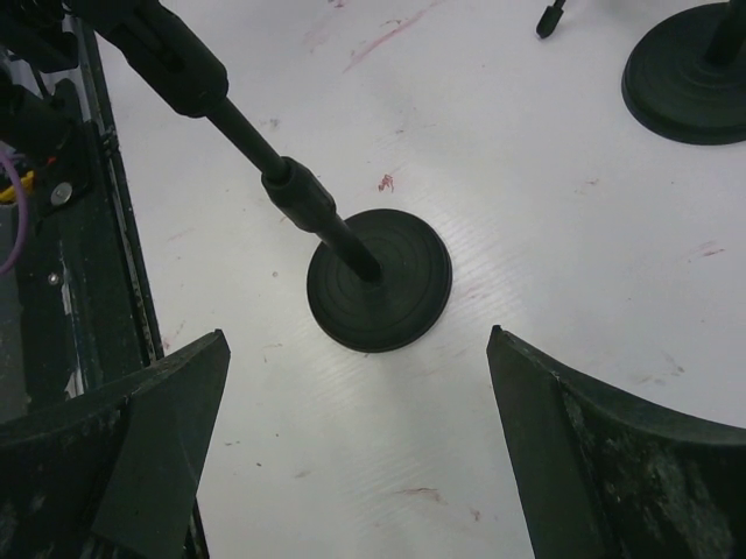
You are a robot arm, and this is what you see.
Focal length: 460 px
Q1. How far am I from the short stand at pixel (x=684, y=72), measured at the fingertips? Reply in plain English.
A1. Distance from the fingertips to the short stand at pixel (x=684, y=72): 12.4 inches.

